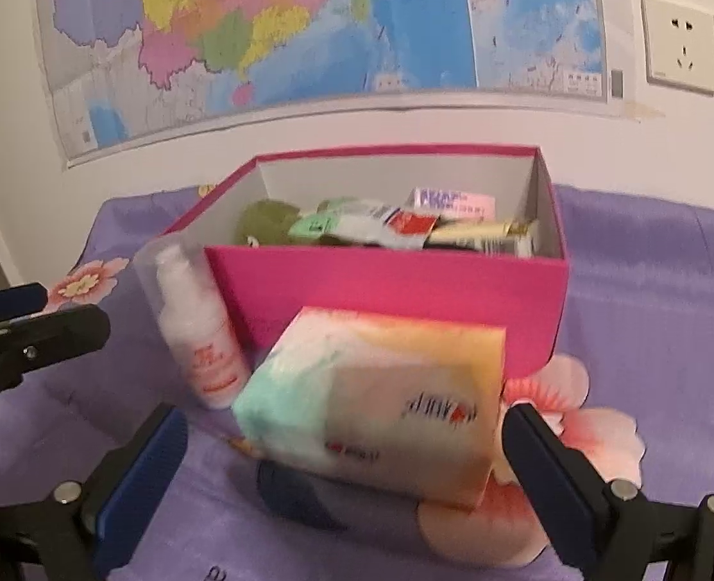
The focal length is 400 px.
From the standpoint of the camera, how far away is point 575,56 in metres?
0.283

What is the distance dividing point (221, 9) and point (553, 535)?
542 mm

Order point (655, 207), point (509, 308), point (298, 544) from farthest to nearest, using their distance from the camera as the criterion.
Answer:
point (655, 207), point (509, 308), point (298, 544)

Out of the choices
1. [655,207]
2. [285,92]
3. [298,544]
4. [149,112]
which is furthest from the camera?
[149,112]

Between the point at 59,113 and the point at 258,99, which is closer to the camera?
the point at 258,99

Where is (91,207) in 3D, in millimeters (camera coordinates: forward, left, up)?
(676, 552, 178)

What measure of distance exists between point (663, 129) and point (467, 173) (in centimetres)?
22.0

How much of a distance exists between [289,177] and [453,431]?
32.0 cm

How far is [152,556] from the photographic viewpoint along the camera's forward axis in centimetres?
15.9

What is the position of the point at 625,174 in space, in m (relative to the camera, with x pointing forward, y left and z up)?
(0.324, -0.275, 0.120)

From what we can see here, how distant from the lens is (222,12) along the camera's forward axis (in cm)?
37.2

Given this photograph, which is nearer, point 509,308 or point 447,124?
point 509,308

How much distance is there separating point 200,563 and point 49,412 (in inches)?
8.37

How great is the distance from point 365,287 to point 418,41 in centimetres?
27.4

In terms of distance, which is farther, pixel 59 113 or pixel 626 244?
pixel 59 113

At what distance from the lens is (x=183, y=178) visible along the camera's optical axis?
54.1 centimetres

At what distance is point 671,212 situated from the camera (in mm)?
302

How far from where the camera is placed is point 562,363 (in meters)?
0.240

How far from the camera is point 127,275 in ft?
1.482

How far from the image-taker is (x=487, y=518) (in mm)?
158

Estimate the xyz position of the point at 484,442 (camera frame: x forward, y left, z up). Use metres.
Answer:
(0.150, -0.054, -0.063)

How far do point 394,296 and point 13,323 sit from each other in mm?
188

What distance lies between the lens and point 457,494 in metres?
0.163
